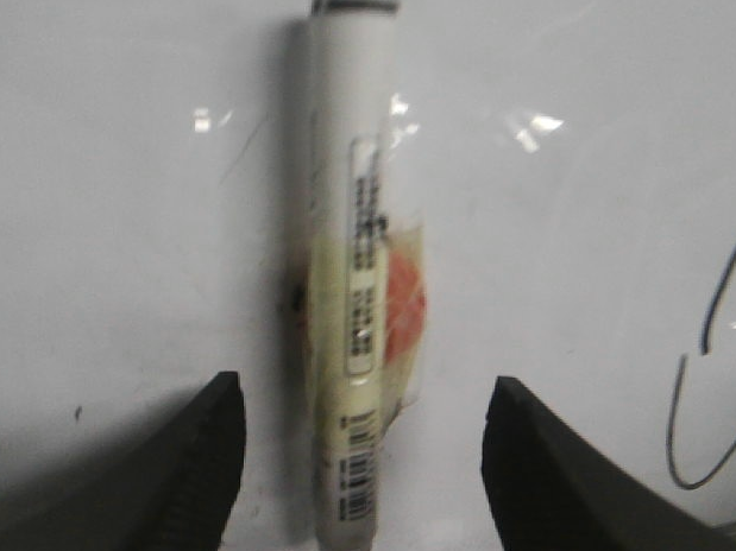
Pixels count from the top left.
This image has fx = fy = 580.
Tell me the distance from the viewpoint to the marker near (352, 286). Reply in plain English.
The range from the camera to the marker near (352, 286) is 0.112 m.
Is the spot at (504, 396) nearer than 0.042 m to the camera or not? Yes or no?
No
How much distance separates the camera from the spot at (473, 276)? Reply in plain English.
The z-distance from the camera to the spot at (473, 276) is 0.150 m.
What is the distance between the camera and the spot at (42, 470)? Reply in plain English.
The distance between the lens and the spot at (42, 470) is 0.129 m.
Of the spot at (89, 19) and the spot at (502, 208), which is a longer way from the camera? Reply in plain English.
Of the spot at (89, 19) and the spot at (502, 208), the one farther from the camera is the spot at (502, 208).
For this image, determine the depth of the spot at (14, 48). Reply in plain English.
The spot at (14, 48) lies at roughly 0.101 m from the camera.
